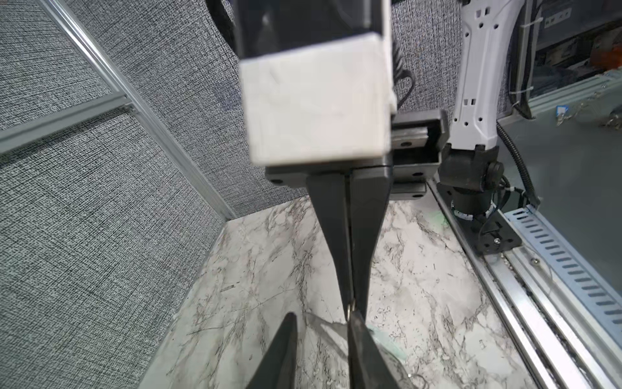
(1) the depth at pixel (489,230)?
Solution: Around 38.8 cm.
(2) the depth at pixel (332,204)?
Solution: Around 11.5 cm.
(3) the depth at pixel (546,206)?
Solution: Around 39.4 cm.
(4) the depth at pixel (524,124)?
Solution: Around 56.8 cm.
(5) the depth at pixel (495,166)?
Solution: Around 34.2 cm.
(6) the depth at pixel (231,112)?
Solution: Around 66.3 cm.
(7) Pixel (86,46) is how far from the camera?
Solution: Around 56.3 cm.
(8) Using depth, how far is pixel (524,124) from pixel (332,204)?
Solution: Around 72.0 cm.
